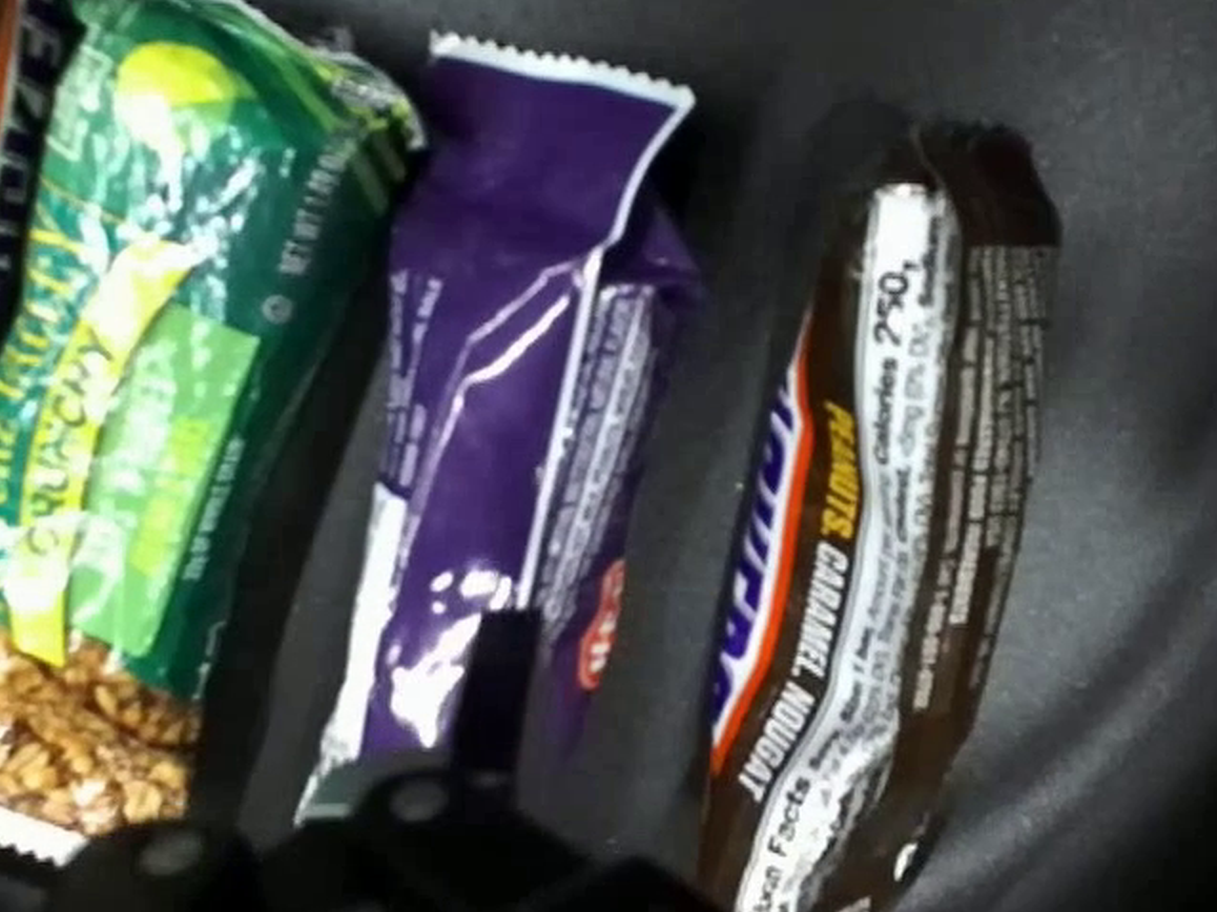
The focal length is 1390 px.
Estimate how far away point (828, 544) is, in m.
0.179
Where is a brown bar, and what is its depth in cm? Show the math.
Position in the image: (886, 554)
Edge pixels: (749, 505), (1014, 571)
Apparent size = sqrt((1014 - 749)^2 + (571 - 505)^2) = 273 px
Real size: about 3.7 cm
Distance = focal length * real size / apparent size = 1390 * 3.7 / 273 = 18.8 cm
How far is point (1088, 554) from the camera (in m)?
0.199
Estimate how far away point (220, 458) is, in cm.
18.6
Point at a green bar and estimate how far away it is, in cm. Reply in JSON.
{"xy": [153, 342], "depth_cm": 17.9}
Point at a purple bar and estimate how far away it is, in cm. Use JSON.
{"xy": [515, 342], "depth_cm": 16.7}
